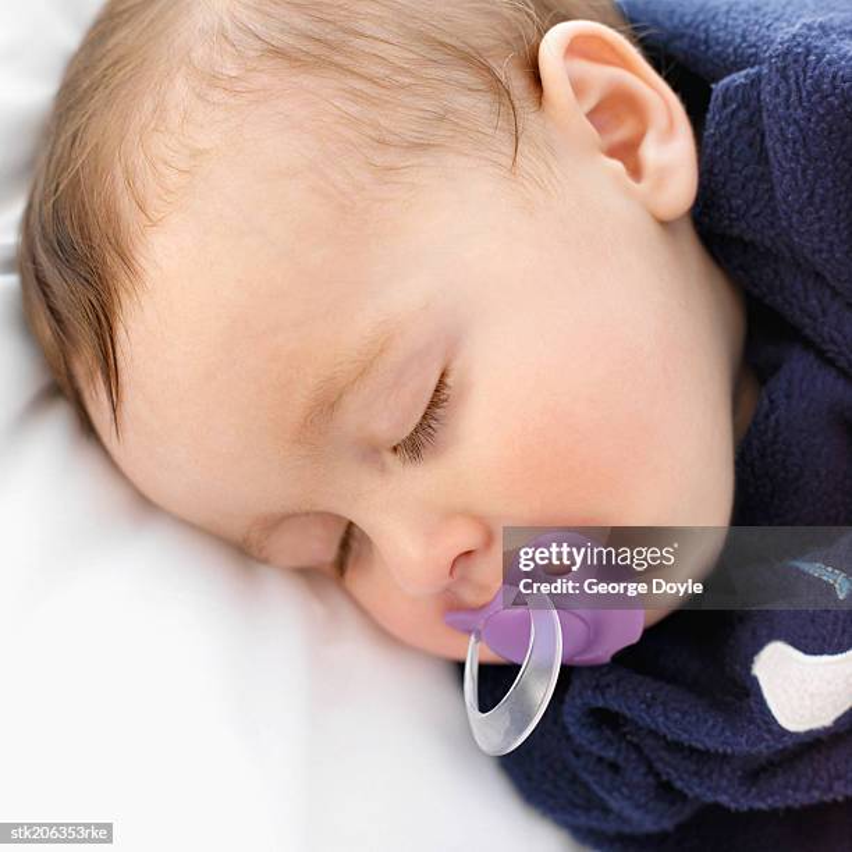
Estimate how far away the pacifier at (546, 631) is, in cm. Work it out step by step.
Edge pixels: (479, 748), (644, 610)
Real span ≈ 4.5 cm
Span in the image = √((644 − 479)² + (748 − 610)²) = 215 px
Focal length ≈ 2030 px
Distance = focal length × real span ÷ span in the image = 2030 × 4.5 ÷ 215 = 42.5 cm
